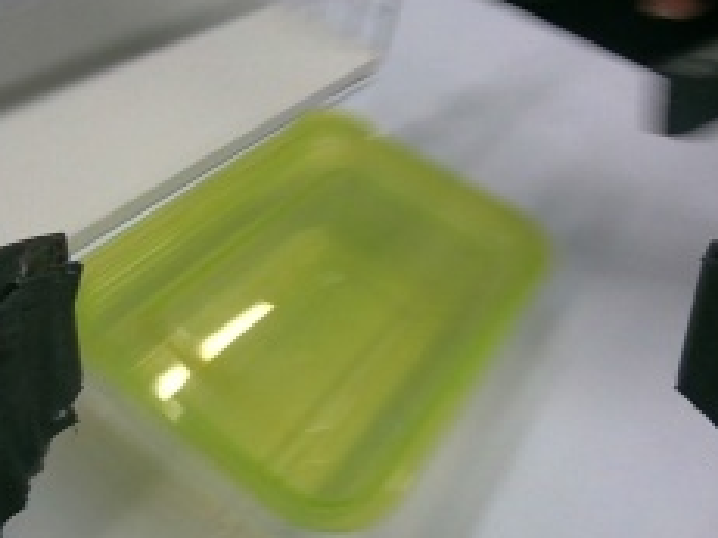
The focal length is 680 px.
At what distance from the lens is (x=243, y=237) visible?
0.914ft

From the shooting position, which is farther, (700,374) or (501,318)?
(501,318)

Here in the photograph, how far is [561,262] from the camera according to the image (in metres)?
0.322

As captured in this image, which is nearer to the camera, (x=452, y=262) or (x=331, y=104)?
(x=452, y=262)

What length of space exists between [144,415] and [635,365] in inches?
8.10

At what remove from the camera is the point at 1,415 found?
7.0 centimetres

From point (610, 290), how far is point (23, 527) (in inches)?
10.01

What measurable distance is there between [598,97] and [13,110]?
349 mm

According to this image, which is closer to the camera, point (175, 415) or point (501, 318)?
point (175, 415)

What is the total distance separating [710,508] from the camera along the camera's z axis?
0.813ft

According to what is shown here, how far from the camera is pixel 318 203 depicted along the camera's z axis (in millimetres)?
303

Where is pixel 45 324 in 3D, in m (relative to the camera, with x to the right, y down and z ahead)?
(-0.038, 0.007, 0.079)

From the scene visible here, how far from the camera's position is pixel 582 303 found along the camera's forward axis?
30.5 centimetres

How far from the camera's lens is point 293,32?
384 mm

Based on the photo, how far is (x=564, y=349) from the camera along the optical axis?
284 millimetres

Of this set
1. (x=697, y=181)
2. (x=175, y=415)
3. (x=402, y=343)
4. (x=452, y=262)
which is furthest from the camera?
(x=697, y=181)

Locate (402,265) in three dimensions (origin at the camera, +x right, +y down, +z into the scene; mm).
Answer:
(18, -1, 291)

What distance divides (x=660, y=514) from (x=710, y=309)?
180mm

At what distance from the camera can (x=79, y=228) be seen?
0.246 m

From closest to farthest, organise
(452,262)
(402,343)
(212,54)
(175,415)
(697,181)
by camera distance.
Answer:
(175,415) → (402,343) → (452,262) → (212,54) → (697,181)

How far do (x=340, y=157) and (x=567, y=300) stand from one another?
0.392 ft

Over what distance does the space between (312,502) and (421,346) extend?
0.373ft

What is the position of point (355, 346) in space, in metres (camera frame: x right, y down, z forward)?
(-0.002, 0.029, 0.257)
